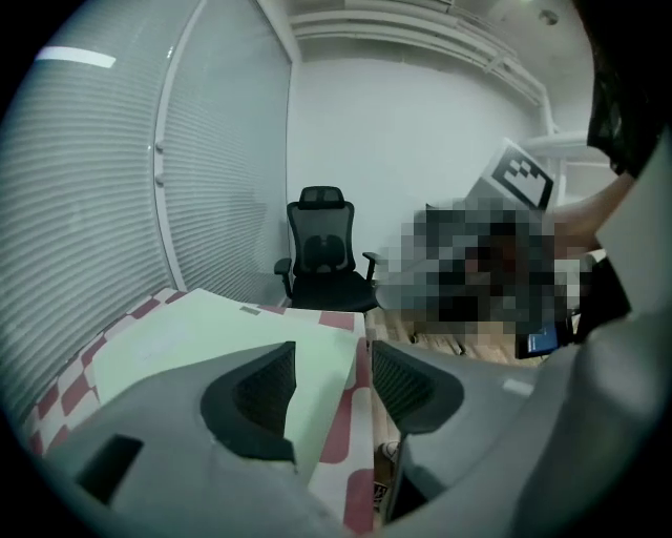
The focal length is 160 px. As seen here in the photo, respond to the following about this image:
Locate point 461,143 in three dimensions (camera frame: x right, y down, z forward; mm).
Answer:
(1368, -1347, 1204)

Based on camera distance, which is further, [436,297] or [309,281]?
[309,281]

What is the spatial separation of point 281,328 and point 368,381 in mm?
134

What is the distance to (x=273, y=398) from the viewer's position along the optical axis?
69 millimetres

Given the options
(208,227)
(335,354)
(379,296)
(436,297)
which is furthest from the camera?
(208,227)

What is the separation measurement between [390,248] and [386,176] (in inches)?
28.06

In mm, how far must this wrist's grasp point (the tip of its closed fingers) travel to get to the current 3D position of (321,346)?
76

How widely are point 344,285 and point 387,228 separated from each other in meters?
0.80

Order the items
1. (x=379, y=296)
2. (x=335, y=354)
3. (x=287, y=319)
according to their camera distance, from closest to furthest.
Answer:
(x=379, y=296) → (x=335, y=354) → (x=287, y=319)

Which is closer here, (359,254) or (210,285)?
(210,285)

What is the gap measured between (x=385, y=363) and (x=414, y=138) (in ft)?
6.16

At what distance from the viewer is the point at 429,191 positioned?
1.40 m

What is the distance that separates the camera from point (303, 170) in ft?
4.18

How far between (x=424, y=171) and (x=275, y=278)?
1.73 metres

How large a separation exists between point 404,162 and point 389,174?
215 millimetres

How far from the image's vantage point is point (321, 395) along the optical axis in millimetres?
119

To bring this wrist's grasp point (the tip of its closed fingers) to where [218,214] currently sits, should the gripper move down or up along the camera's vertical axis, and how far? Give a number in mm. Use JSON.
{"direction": "up", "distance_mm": 285}

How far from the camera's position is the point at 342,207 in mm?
1219

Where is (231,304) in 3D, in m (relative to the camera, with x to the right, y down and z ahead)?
(-0.174, 0.063, 0.232)

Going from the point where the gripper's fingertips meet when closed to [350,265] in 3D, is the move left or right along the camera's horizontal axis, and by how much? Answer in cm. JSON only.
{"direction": "right", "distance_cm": 10.3}

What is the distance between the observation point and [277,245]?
4.102 ft

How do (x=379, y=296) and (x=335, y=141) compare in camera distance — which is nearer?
(x=379, y=296)

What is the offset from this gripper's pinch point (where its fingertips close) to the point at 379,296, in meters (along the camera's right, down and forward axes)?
(0.028, -0.028, 0.019)

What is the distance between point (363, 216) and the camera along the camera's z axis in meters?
1.46

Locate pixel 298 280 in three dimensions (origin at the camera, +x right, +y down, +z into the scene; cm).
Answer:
(-27.1, 9.9, 111.8)

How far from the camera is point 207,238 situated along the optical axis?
0.55 metres

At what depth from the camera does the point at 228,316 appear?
206mm
